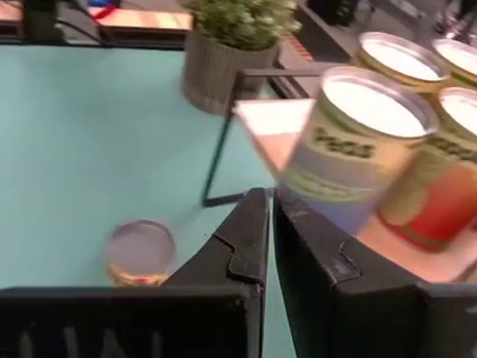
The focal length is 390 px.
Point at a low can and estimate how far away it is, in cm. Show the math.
Position in the image: (370, 123)
Opposite edges: (310, 116), (398, 174)
Apparent size = √((398 - 310)² + (174 - 116)²) = 105 px
Real size ≈ 6.0 cm
Distance from the camera = focal length × real size / apparent size = 390 × 6.0 / 105 = 22.3 cm
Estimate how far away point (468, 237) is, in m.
0.303
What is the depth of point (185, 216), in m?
0.427
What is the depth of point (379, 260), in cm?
6.6
